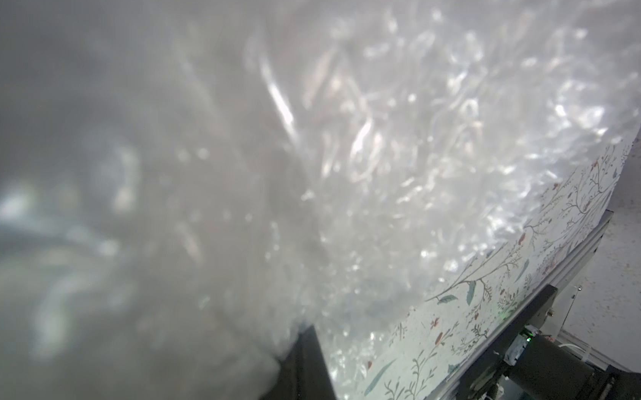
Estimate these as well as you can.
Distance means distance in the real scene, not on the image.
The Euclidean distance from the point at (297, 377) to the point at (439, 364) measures 227 mm.
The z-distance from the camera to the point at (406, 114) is 65 mm.
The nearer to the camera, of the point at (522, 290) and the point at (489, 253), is the point at (489, 253).
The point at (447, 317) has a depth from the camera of 215 mm.
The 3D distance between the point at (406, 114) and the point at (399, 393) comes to 225 mm.
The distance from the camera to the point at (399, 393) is 212 mm.
